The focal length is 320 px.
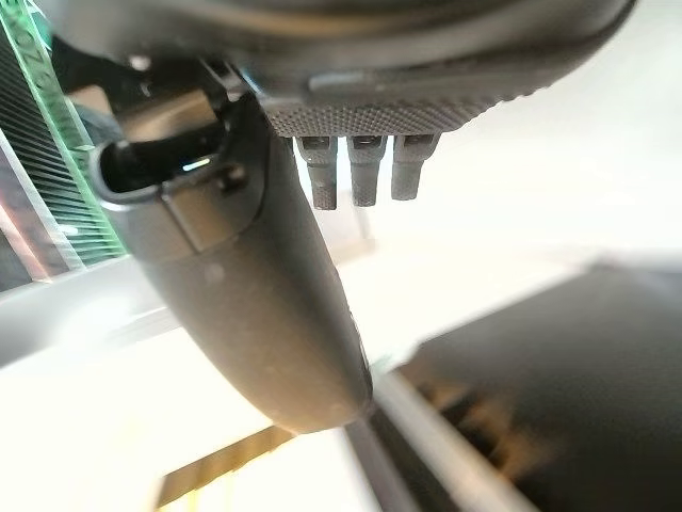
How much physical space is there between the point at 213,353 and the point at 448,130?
0.070m

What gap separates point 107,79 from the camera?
0.045 meters

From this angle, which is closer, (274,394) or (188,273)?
(188,273)

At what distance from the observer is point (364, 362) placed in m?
0.097

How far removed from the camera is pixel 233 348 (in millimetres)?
66

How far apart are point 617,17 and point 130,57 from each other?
7.0cm

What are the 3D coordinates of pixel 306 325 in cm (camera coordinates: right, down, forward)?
(-0.7, 1.3, 6.9)

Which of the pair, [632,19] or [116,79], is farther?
[632,19]

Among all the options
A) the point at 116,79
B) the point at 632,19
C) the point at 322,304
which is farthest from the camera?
the point at 632,19

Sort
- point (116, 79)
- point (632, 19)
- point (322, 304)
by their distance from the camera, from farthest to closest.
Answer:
point (632, 19), point (322, 304), point (116, 79)

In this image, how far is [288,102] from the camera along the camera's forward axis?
56 millimetres

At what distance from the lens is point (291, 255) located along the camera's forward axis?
6.1cm

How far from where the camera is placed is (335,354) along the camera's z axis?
7.8 centimetres

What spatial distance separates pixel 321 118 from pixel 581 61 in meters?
0.043

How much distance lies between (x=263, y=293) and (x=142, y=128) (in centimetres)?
3.2

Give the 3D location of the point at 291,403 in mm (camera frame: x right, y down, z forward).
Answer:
(-12, 34, 80)

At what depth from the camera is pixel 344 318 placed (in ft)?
0.264

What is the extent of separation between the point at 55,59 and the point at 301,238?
0.140 feet

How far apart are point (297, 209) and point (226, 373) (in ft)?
0.135

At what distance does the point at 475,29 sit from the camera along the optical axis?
42 mm

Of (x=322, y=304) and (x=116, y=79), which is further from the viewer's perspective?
(x=322, y=304)

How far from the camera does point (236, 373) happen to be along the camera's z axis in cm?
7.2

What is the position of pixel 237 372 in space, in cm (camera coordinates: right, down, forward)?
(-2.3, 2.4, 7.1)
